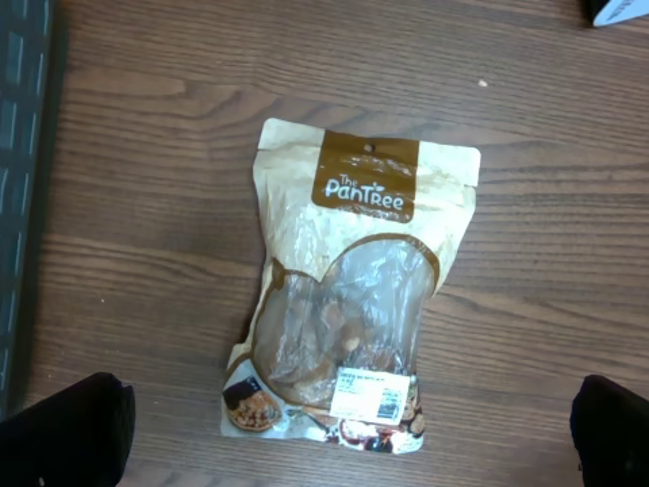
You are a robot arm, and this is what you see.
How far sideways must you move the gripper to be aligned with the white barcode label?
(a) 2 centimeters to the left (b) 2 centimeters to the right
b
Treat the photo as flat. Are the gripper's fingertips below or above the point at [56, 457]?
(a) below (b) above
b
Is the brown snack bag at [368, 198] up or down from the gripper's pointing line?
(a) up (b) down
b
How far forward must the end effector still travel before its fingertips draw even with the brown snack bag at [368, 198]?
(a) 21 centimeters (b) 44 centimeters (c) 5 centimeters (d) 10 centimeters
a
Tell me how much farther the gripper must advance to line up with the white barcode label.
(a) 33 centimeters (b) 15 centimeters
b
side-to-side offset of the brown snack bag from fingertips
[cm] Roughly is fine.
2 centimeters to the right
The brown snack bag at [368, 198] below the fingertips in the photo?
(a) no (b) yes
a
